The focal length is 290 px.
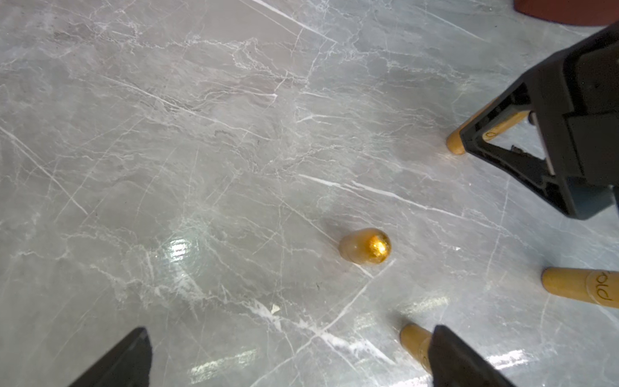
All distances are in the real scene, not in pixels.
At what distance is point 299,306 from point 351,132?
0.421 ft

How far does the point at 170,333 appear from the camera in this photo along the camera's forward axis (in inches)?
7.78

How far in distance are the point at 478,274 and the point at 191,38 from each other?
28.6 cm

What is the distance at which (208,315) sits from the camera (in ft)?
0.659

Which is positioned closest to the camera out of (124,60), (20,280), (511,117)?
(511,117)

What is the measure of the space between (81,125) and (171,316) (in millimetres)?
160

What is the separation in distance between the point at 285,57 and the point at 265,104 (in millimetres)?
44

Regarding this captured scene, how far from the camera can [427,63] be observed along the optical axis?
0.243 m

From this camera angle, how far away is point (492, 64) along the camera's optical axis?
0.804ft

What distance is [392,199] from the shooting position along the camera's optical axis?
8.71 inches

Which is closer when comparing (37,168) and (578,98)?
(578,98)

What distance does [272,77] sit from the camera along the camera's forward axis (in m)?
0.235

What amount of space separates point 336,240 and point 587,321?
0.581ft

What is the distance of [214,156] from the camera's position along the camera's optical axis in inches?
8.68

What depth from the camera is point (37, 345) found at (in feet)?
0.629

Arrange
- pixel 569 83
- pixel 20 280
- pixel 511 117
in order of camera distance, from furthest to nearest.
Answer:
pixel 20 280
pixel 511 117
pixel 569 83

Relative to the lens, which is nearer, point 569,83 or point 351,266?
point 569,83

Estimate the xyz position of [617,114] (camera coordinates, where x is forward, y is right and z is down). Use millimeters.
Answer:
(99, 100, -25)

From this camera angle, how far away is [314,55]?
0.786 feet

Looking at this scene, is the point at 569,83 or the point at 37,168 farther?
the point at 37,168

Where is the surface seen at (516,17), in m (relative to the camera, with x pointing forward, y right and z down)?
(0.254, 0.179, -0.144)

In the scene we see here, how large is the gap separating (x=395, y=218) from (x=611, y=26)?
14.0cm

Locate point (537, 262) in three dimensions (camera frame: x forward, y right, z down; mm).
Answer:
(219, 162, 45)
